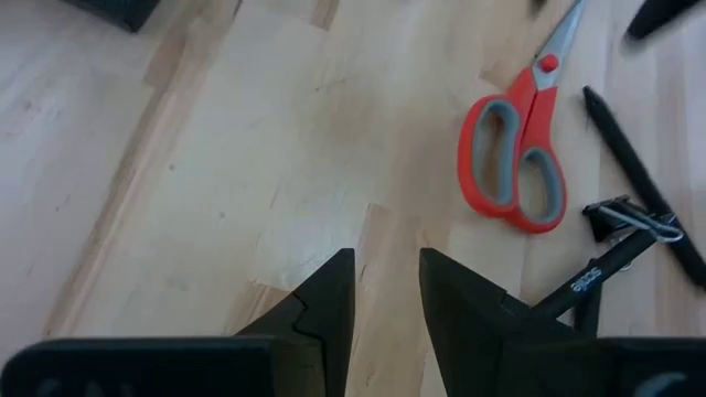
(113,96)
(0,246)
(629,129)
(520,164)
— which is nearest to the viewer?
(0,246)

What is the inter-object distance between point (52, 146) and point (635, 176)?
0.974 feet

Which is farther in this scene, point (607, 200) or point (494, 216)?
point (607, 200)

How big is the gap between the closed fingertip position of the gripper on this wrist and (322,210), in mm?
59

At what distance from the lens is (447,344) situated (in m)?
0.083

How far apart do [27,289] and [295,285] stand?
3.68 inches

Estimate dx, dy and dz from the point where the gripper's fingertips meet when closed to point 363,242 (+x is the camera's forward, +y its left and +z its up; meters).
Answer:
(0.052, 0.007, 0.001)

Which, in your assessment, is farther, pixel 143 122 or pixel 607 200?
pixel 607 200

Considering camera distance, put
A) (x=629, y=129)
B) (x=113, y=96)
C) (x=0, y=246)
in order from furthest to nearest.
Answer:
(x=629, y=129) → (x=113, y=96) → (x=0, y=246)

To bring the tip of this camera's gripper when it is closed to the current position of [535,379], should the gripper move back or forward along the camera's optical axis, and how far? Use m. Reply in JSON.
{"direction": "back", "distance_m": 0.060}

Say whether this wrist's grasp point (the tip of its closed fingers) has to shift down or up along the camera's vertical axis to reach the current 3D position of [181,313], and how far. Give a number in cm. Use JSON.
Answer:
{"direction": "down", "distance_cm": 2.3}

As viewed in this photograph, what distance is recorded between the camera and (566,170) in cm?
20.6

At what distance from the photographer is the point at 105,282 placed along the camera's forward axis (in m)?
0.131

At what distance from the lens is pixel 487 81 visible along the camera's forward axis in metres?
0.205

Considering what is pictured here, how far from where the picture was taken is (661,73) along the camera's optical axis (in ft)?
0.825

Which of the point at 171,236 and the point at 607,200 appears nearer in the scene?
the point at 171,236

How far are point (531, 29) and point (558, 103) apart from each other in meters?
0.052

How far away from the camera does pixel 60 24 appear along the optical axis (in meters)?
0.147

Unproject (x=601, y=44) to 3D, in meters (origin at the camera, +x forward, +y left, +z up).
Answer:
(0.241, -0.168, 0.108)

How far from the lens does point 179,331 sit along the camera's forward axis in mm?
134

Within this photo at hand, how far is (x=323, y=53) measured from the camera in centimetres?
17.9

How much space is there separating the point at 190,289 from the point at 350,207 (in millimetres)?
74

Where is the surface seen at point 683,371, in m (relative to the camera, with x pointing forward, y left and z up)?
(0.035, -0.033, -0.017)

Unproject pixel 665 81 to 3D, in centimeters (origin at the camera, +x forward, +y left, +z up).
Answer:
(25.1, -22.0, 8.6)

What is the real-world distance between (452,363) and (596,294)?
142mm

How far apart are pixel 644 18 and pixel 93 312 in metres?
0.230

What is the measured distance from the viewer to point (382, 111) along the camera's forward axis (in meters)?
0.181
